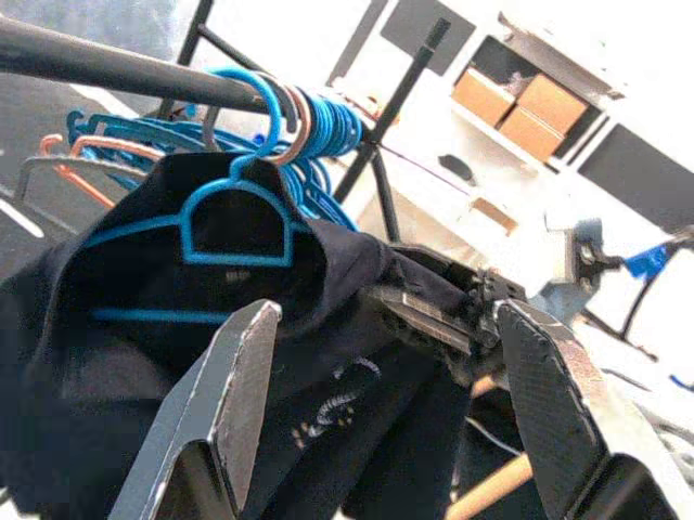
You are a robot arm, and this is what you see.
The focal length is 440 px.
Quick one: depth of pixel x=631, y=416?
Its depth is about 7.0 cm.

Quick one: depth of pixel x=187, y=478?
Its depth is about 6.6 cm.

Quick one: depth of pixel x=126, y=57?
Its depth is about 20.9 cm.

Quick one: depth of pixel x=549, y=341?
Its depth is about 8.6 cm.

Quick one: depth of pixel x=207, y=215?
Its depth is about 27.4 cm.

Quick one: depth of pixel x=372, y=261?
Its depth is about 26.2 cm.

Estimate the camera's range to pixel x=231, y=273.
About 28.4 cm.

